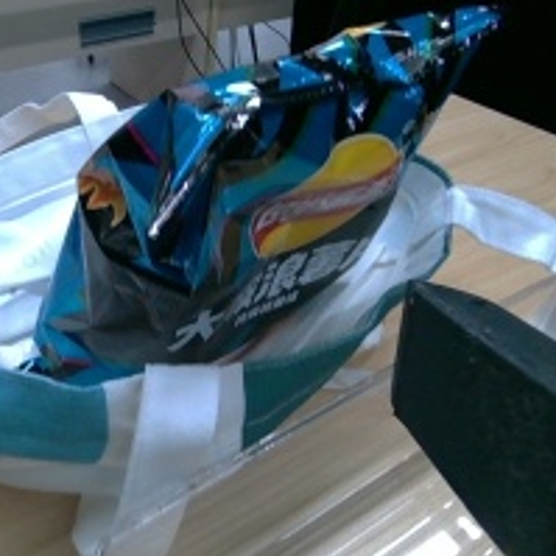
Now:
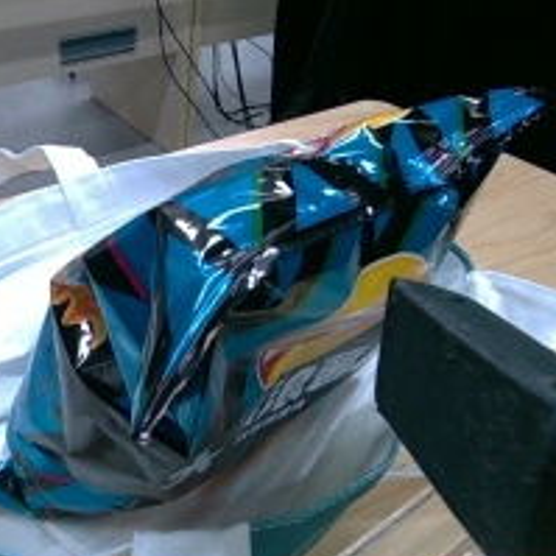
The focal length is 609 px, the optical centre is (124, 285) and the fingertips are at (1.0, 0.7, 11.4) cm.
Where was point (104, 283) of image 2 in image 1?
[124, 158]
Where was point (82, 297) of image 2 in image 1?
[104, 184]
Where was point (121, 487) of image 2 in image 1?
[136, 354]
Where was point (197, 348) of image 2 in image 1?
[196, 174]
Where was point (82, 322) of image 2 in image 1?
[104, 206]
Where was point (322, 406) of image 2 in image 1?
[314, 304]
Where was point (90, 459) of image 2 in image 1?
[111, 330]
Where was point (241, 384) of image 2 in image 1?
[236, 242]
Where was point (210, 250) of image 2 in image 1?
[208, 112]
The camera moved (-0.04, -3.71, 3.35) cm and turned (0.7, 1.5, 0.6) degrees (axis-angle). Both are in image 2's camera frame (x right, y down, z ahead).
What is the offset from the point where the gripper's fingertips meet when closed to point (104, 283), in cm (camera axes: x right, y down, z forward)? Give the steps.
In image 1: (124, 158)
Lens distortion: small
Without the rotation = (124, 158) rotated by (-0.7, -1.5, -0.6) degrees = (107, 166)
Disparity in y = 166 − 283 = -117 px
Pixels from centre = 166 − 285 = -119 px
Depth = (focal length × move down − pixels from centre × move ahead) / disparity = (609 × (-3.71) − (-119) × 3.35) / (-117) = (-2259.39 − (-398.65)) / (-117) = -1860.74 / (-117) = 15.9 cm
Right of the camera = (x − centre x) × depth / focal length = (104 − 124) × 15.9 / 609 = -0.5 cm
Down from the camera = (y − centre y) × depth / focal length = (283 − 285) × 15.9 / 609 = -0.1 cm
From the fingertips = (right, down, depth) − fingertips = (-0.5, -0.1, 15.9) − (1.0, 0.7, 11.4) = (-1.5, -0.8, 4.5) cm
Would closing now pinch that exact spot? no
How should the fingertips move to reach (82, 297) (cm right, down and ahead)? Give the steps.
In image 1: (104, 184)
Lens distortion: small
Without the rotation = (104, 184) rotated by (-0.7, -1.5, -0.6) degrees = (87, 192)
Disparity in y = 192 − 297 = -105 px
Pixels from centre = 192 − 285 = -93 px
Depth = (focal length × move down − pixels from centre × move ahead) / disparity = (609 × (-3.71) − (-93) × 3.35) / (-105) = (-2259.39 − (-311.55)) / (-105) = -1947.84 / (-105) = 18.6 cm
Right of the camera = (x − centre x) × depth / focal length = (82 − 124) × 18.6 / 609 = -1.3 cm
Down from the camera = (y − centre y) × depth / focal length = (297 − 285) × 18.6 / 609 = 0.4 cm
From the fingertips = (right, down, depth) − fingertips = (-1.3, 0.4, 18.6) − (1.0, 0.7, 11.4) = (-2.3, -0.3, 7.2) cm
Would closing now pinch that exact spot? no
